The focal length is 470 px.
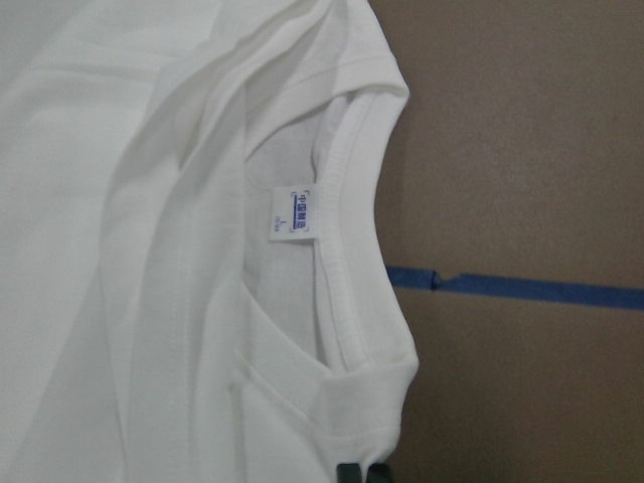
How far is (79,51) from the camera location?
0.284 meters

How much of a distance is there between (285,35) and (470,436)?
0.703 ft

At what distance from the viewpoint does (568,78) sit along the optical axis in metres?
0.254

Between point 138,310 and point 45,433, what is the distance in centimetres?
6.6

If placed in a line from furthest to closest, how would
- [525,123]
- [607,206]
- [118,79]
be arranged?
[118,79]
[525,123]
[607,206]

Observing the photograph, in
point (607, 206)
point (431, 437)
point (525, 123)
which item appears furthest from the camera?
point (525, 123)

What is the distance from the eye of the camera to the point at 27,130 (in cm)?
26.3

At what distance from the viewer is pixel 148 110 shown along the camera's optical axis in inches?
9.33

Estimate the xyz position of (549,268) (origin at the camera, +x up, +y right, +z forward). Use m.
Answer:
(-0.013, 0.105, 0.215)

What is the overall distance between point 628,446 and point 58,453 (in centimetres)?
23.4

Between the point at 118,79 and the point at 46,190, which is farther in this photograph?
the point at 118,79

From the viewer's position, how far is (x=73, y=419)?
7.91 inches

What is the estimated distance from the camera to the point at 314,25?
0.252 metres

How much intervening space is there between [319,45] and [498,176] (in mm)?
118

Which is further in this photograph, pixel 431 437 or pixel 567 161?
pixel 567 161

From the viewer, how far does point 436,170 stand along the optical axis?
23.9 centimetres

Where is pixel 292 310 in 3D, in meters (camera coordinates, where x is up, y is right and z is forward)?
(-0.031, -0.014, 0.205)

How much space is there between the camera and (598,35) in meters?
0.264

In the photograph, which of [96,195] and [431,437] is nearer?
[431,437]

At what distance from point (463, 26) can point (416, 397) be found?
21.2 cm

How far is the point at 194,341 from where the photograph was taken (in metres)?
0.193

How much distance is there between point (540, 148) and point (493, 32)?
0.266 ft

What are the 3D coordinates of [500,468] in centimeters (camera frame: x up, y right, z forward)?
(-9.1, 7.1, 18.6)
